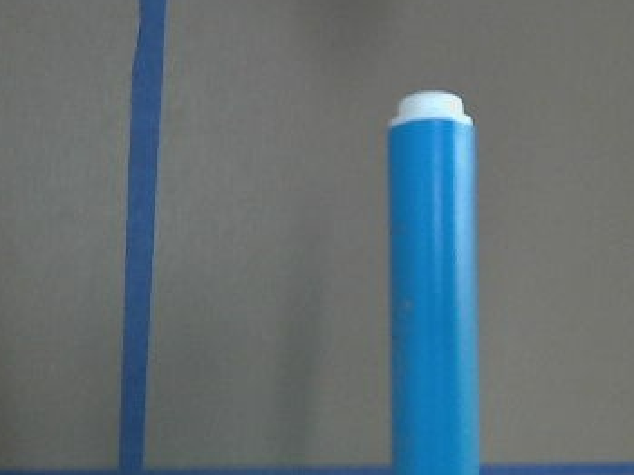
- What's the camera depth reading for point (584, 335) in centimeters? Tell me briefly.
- From the lens, point (584, 335) is about 38.9 cm away.
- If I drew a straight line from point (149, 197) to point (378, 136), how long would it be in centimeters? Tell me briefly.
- Taking depth into account, point (149, 197) and point (378, 136) are 9.3 cm apart.
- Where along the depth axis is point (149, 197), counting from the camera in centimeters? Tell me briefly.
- Relative to the camera, point (149, 197) sits at a depth of 33.1 cm.
